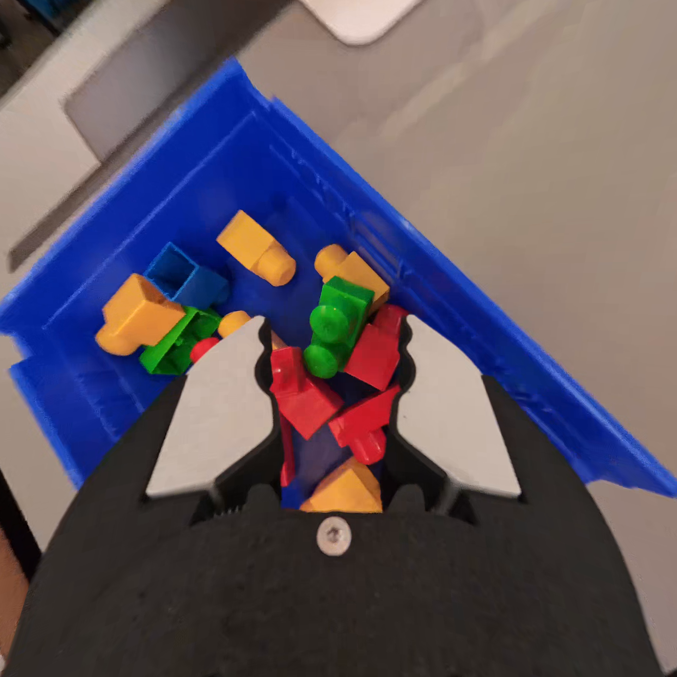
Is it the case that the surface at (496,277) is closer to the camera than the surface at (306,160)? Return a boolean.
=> false
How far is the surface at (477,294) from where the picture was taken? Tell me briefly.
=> Maybe 12.0cm.
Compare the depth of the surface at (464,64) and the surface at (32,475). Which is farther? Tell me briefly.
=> the surface at (32,475)
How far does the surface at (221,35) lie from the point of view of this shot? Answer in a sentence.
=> I'd say 27.9cm.
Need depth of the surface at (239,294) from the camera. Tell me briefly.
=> 25.1cm, roughly.
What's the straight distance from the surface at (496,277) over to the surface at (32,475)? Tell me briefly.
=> 46.6cm or so.
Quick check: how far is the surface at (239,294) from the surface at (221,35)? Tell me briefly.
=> approx 26.2cm
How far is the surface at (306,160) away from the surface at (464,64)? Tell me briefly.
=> Close to 18.5cm.
